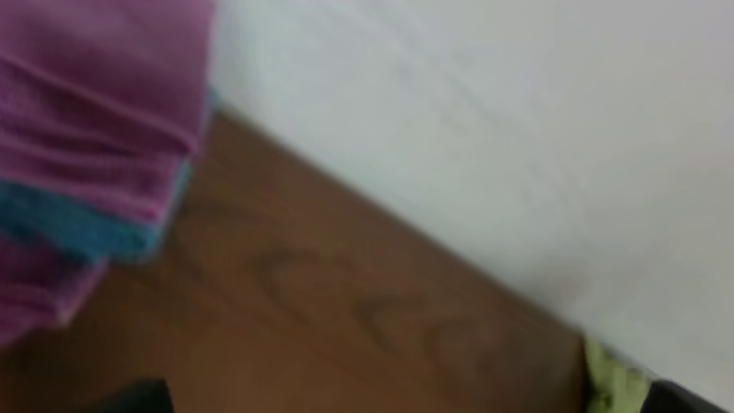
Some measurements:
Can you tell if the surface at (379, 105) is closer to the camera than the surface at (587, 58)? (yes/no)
No

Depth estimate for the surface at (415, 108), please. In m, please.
0.406

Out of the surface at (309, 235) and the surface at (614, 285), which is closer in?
surface at (309, 235)

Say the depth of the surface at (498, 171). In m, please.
0.462

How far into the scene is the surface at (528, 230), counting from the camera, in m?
0.544

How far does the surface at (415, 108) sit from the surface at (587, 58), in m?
0.131

